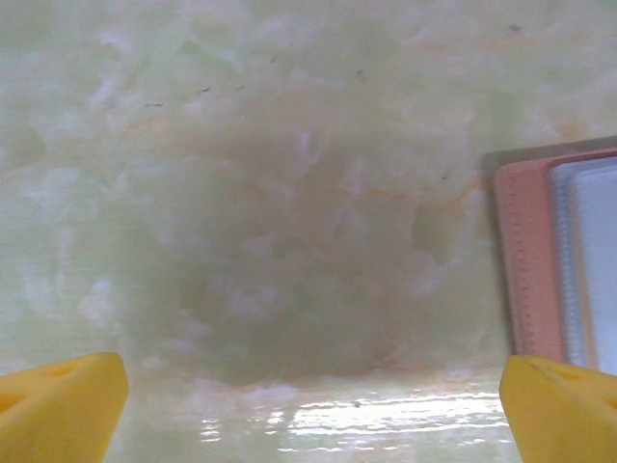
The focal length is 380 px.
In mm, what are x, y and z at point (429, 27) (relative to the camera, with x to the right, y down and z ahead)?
(40, -66, 123)

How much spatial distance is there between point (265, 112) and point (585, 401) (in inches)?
4.28

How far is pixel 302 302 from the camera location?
124 millimetres

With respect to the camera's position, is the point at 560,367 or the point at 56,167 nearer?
the point at 560,367

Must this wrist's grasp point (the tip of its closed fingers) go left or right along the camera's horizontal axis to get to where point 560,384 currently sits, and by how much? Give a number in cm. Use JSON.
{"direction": "right", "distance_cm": 4.8}

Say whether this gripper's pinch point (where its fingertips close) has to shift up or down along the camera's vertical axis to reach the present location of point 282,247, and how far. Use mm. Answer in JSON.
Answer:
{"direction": "up", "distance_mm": 25}

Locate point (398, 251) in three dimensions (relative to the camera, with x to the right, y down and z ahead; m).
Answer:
(0.029, 0.007, 0.124)

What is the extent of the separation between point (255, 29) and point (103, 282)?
0.314ft

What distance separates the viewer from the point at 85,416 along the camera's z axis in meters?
0.079

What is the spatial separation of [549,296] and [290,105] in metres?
0.105

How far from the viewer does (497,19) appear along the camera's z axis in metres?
0.123

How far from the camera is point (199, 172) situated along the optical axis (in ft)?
0.401

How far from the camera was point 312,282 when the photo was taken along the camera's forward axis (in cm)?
12.3

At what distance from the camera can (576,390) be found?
7.1 centimetres

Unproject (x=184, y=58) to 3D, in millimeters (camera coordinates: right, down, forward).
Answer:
(-40, -56, 121)

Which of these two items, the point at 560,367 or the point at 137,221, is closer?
the point at 560,367

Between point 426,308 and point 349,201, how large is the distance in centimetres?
4.3

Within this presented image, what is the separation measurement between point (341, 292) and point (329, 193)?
3.3cm

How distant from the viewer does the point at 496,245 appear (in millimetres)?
124

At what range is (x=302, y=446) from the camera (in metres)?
0.124

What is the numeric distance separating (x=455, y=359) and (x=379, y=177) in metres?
0.065

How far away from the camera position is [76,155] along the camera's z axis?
121 millimetres

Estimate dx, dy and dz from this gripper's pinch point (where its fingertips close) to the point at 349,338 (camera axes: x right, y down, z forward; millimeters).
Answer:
(12, 5, 29)

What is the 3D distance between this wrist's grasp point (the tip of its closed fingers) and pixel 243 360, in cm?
3.8
